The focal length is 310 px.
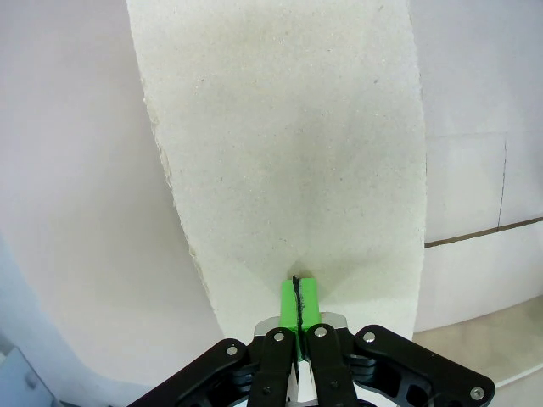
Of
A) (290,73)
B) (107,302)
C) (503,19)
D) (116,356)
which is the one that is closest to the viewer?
(290,73)

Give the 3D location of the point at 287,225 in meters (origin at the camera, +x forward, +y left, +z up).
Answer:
(0.139, -0.008, -0.008)

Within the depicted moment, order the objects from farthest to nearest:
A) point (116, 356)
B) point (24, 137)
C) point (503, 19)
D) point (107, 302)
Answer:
1. point (116, 356)
2. point (107, 302)
3. point (24, 137)
4. point (503, 19)

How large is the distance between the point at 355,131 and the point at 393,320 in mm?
110

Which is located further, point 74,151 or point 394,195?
point 74,151

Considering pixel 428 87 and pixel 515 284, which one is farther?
pixel 515 284

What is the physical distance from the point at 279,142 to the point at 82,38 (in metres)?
0.219

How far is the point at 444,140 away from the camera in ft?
0.698

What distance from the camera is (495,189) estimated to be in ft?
0.732

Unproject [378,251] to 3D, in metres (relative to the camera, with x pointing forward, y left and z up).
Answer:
(0.140, -0.053, -0.021)

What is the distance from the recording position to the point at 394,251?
0.459 ft

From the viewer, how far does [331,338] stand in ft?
0.309

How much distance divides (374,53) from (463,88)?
0.146 metres

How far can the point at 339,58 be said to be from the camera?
0.349 ft

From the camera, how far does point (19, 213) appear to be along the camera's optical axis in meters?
0.292

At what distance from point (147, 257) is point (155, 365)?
0.651 feet

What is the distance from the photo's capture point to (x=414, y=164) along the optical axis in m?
0.122

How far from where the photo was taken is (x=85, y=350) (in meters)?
0.394

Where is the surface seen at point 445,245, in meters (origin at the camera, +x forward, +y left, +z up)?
(0.250, -0.163, -0.036)

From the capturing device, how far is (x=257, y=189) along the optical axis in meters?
0.133

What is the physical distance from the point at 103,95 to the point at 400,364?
0.273 metres

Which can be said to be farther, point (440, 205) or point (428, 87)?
point (440, 205)

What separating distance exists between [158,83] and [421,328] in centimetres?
34.0
